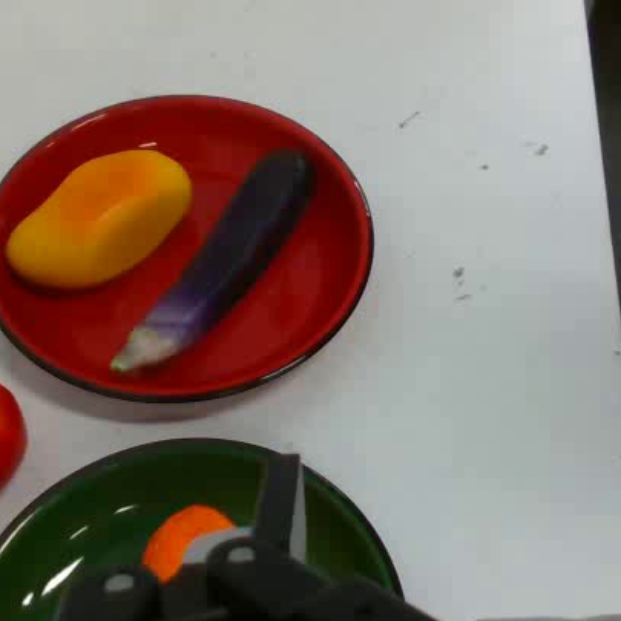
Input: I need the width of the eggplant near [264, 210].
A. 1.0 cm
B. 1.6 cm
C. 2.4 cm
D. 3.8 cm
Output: D.
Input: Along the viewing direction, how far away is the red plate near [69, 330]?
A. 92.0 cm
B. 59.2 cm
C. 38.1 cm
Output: B.
